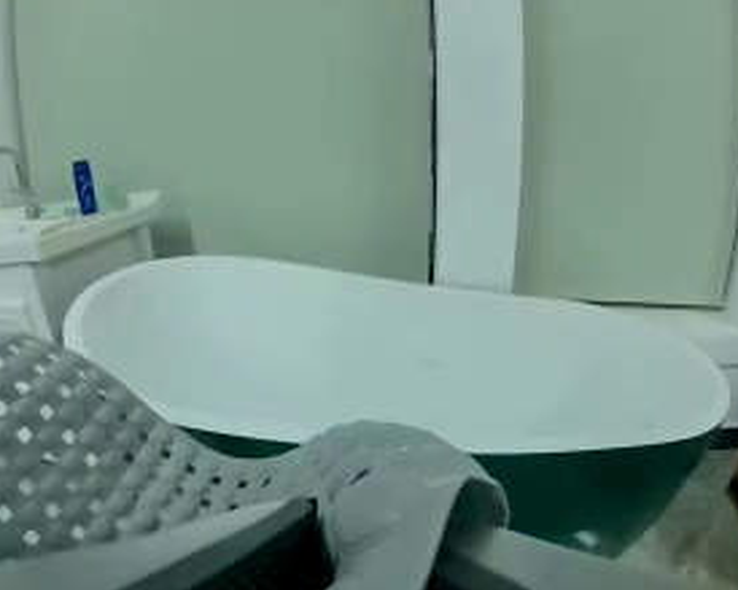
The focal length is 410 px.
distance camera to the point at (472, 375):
99.4 cm.
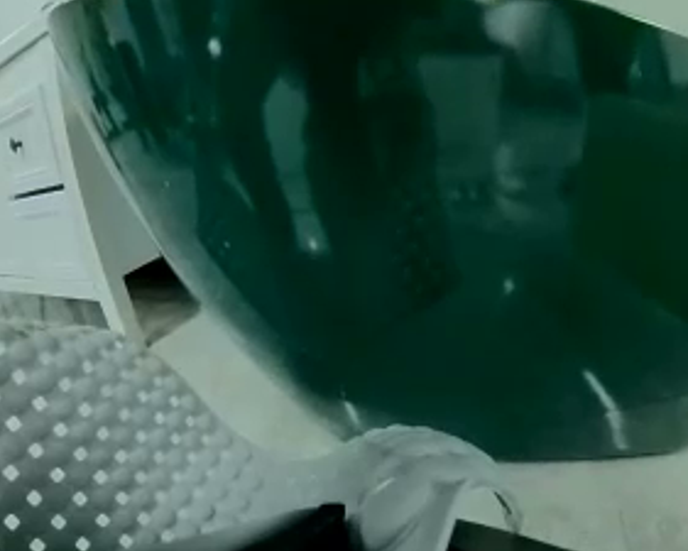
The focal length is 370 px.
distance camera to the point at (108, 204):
76.8 cm.
